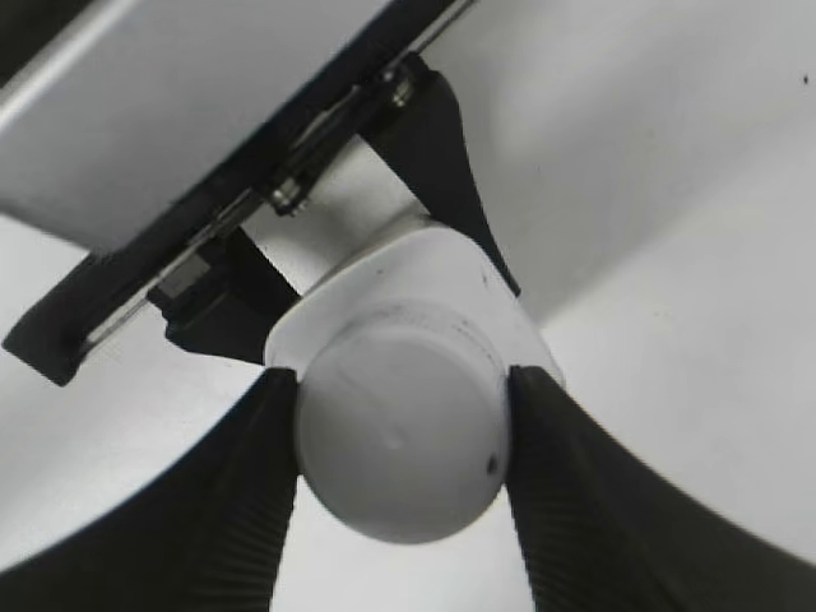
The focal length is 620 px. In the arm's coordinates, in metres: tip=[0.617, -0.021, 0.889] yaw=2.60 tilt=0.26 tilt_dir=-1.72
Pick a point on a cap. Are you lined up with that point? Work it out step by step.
Cap: at (398, 440)
Where the gripper would land: (404, 414)
Gap right in the picture ≈ 0.001 m
Gap up in the picture ≈ 0.003 m
Picture right, in the arm's axes = (cos(yaw), sin(yaw)) = (cos(2.60), sin(2.60)) = (-0.857, 0.516)
Picture up, in the arm's axes = (-sin(yaw), cos(yaw)) = (-0.516, -0.857)
Move = gap right × picture right + gap up × picture up = 0.001 × (-0.857, 0.516) + 0.003 × (-0.516, -0.857) = (-0.002, -0.002) m
New position = tip + move = (0.617, -0.021) + (-0.002, -0.002) = (0.615, -0.023) m
Length of the move = √((-0.002)² + (-0.002)²) = 0.003 m
Lined up (within 0.02 m)? 0.003 < 0.02, so yes
